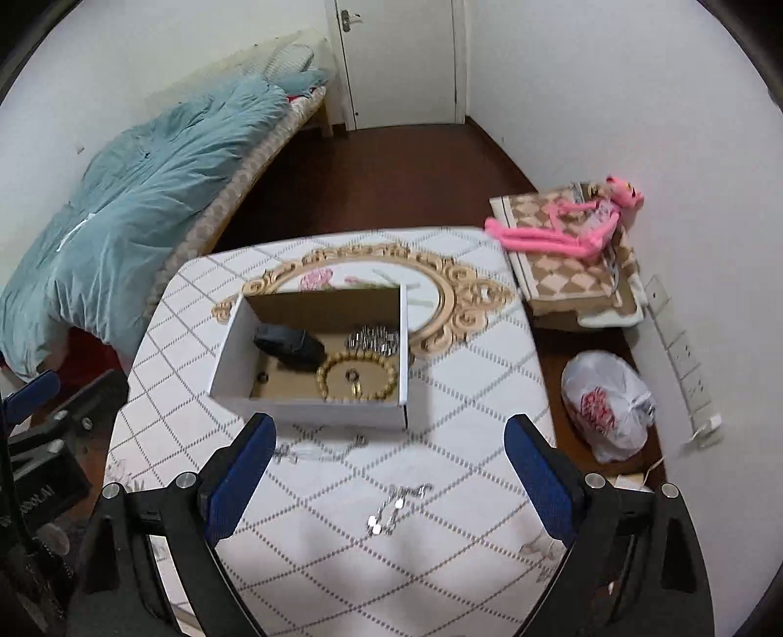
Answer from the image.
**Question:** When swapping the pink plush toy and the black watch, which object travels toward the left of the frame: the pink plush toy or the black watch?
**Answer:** the pink plush toy

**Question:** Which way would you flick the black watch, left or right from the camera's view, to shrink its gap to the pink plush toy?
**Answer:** right

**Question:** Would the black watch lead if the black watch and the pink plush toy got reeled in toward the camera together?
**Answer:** yes

